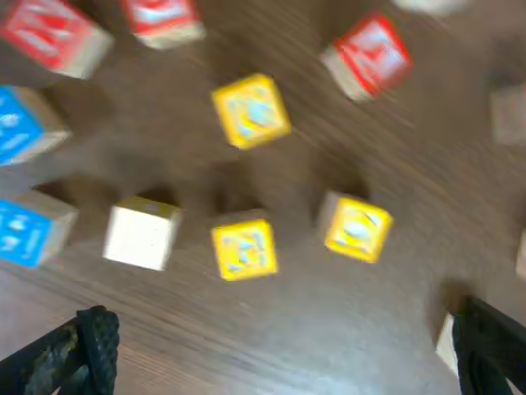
Question: Scanning the image from right to left, is the pale neighbour block located at (144, 224) passed before the cube located at (29, 223)?
a: no
b: yes
Answer: b

Question: Suppose the picture is spun 180°: on which side of the cube located at (29, 223) does the yellow block located at (363, 221) land, right or left?
a: right
b: left
Answer: b

Question: Counting the pale neighbour block located at (144, 224) and the yellow block located at (363, 221), how many lie further right in the image than the yellow block located at (363, 221): one or none?
a: one
b: none
Answer: b

